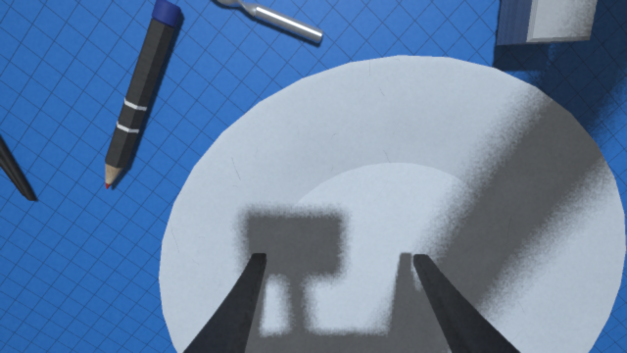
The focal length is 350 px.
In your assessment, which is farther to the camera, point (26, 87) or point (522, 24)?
point (26, 87)

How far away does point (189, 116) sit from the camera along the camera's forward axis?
0.537ft

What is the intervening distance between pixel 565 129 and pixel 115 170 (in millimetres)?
203

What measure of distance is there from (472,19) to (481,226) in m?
0.101

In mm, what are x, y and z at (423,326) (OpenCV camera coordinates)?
(63, 86, 200)

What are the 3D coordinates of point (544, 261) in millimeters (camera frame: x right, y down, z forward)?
(121, 44, 182)

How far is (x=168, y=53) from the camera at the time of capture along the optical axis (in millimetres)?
155

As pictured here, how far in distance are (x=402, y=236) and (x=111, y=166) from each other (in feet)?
0.479

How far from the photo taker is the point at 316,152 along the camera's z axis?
6.34 inches

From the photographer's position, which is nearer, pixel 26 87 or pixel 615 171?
pixel 26 87

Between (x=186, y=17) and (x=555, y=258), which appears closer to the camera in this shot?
(x=186, y=17)

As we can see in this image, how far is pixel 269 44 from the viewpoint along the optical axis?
0.509 ft

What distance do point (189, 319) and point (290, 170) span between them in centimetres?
9.3

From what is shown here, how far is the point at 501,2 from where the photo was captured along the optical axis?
0.501ft

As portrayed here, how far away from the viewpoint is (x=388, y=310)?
19.6 centimetres

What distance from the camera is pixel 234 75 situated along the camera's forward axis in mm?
159

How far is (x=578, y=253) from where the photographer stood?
0.175 meters
